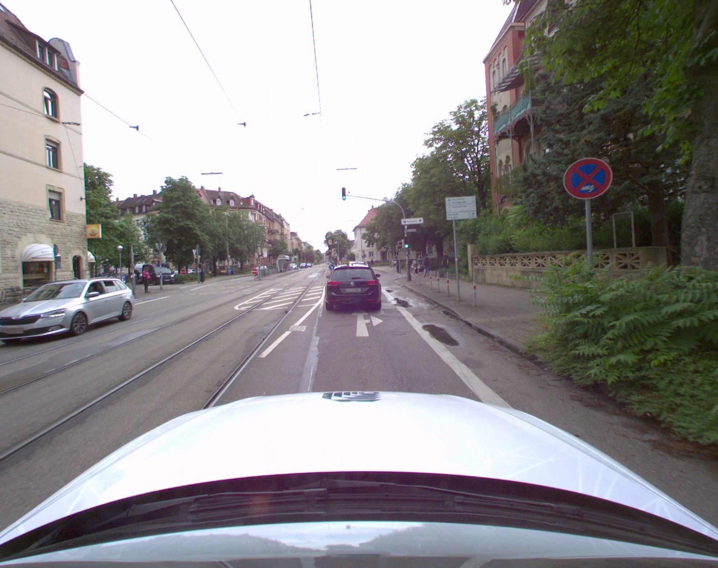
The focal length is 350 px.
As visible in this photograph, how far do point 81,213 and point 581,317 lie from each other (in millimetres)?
31952

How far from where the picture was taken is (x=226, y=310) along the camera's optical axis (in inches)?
474

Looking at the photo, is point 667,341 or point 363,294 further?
point 363,294

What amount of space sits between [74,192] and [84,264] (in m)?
5.32

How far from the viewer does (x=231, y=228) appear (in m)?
60.1

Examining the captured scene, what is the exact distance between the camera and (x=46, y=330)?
8568 millimetres

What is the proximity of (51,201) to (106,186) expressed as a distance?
19969 mm

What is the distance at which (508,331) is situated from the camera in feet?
24.7

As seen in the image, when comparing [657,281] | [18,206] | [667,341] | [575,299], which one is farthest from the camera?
[18,206]

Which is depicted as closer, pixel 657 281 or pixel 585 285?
pixel 657 281

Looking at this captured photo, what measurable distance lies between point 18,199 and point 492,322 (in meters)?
26.9

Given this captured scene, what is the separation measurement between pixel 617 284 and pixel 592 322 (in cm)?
66

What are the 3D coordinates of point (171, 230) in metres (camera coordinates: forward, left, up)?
(40.81, 22.59, 6.38)

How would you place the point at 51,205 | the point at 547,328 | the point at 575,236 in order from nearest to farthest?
the point at 547,328 < the point at 575,236 < the point at 51,205

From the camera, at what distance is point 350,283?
10.1 meters

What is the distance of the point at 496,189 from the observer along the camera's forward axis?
76.2ft

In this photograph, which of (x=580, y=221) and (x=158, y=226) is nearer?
(x=580, y=221)

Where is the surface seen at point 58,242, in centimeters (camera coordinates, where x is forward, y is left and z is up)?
(2305, 2060, 286)

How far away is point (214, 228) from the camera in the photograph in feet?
161

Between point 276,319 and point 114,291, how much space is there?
18.5 ft

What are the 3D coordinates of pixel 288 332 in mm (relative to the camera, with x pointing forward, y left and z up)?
(7827, 1591, -1031)

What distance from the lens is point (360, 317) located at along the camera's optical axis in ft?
32.1

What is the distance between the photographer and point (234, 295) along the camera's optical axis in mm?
18289
